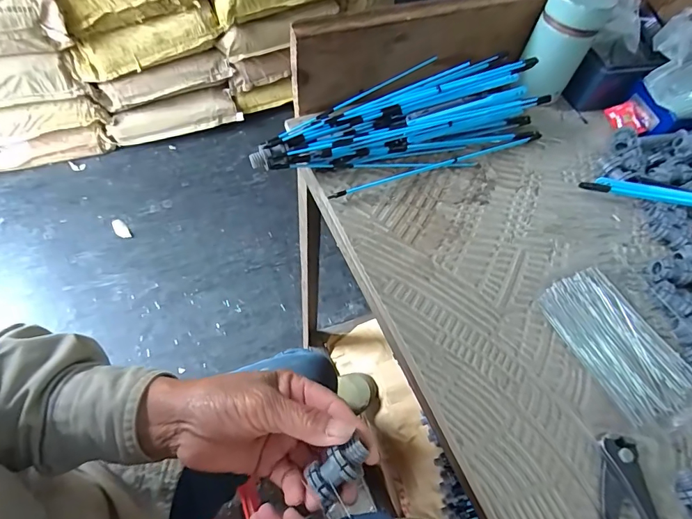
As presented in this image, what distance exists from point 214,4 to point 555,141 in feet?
3.52

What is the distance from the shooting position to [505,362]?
13.32 inches

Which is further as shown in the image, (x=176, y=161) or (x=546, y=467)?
(x=176, y=161)

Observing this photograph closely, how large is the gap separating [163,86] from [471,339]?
1298mm

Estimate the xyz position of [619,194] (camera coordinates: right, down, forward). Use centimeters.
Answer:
(28.3, -6.7, 43.2)

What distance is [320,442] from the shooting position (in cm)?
24.7

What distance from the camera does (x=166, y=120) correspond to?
1.36m

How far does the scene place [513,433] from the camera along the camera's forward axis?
1.014 ft

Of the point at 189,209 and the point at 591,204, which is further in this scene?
the point at 189,209

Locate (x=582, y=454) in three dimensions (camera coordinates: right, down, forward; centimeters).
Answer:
(17.3, 14.3, 30.6)

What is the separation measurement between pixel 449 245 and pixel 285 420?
8.84 inches

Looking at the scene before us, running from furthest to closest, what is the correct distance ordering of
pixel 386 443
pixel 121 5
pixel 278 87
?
pixel 278 87 > pixel 121 5 > pixel 386 443

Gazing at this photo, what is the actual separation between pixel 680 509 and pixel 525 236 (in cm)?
23.6

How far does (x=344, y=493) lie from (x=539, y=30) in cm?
50.1

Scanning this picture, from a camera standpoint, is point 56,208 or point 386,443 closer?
point 386,443

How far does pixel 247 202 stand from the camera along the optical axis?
4.373 feet

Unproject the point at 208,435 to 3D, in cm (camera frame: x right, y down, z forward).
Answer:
(-8.4, 10.8, 25.5)

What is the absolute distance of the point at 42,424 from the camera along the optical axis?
267mm

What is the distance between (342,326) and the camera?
1.01 meters

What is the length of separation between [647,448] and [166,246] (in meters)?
1.20

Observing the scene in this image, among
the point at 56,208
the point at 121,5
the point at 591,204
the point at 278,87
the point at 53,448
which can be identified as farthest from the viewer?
the point at 278,87

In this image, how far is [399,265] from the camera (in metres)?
0.38

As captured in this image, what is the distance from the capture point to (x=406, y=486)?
32.50 inches
